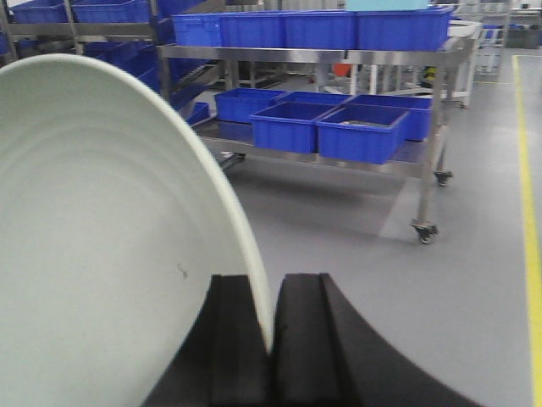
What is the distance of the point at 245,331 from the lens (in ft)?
0.292

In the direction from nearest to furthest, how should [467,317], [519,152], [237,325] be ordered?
1. [237,325]
2. [467,317]
3. [519,152]

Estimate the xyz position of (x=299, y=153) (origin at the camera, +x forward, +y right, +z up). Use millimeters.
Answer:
(2018, 141, 176)

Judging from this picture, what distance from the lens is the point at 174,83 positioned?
8.546 ft

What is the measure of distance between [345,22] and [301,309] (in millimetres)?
1891

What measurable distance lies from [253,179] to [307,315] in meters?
2.692

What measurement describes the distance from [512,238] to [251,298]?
2198 millimetres

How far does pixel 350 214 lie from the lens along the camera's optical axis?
2.254 metres

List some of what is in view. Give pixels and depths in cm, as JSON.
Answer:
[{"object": "green plate", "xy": [102, 237], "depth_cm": 17.0}]

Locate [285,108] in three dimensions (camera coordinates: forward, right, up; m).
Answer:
(2.357, 0.088, 0.459)

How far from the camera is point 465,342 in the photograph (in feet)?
4.681

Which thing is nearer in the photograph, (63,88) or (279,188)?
(63,88)

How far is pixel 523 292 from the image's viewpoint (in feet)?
5.377

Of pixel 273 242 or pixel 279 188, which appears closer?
pixel 273 242

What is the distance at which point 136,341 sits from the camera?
0.527 feet

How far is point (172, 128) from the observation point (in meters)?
0.138

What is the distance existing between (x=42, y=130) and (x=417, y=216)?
75.75 inches

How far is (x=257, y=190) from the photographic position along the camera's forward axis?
2623 mm
